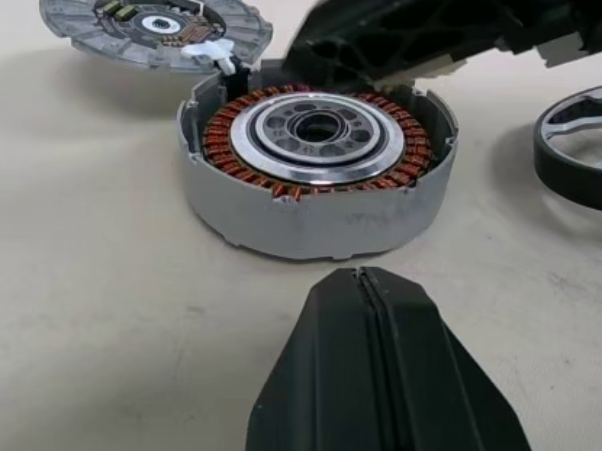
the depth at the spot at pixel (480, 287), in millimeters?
Approx. 174 millimeters
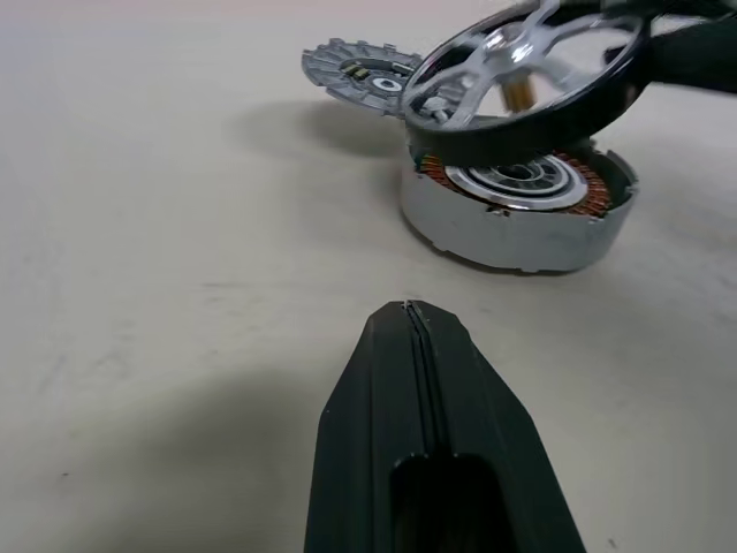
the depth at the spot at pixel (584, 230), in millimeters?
Approx. 158 millimeters
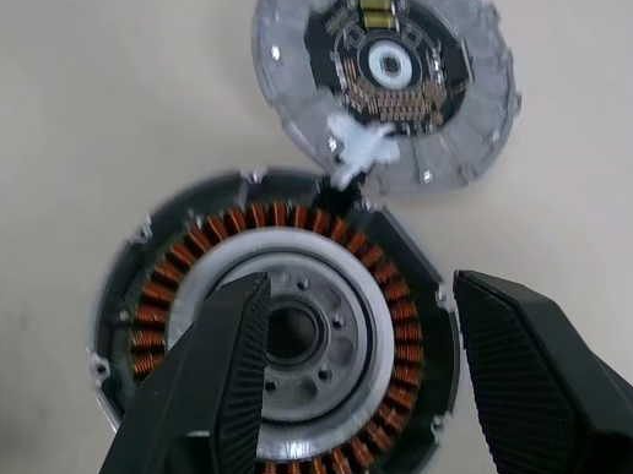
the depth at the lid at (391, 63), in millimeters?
Approx. 162 millimeters
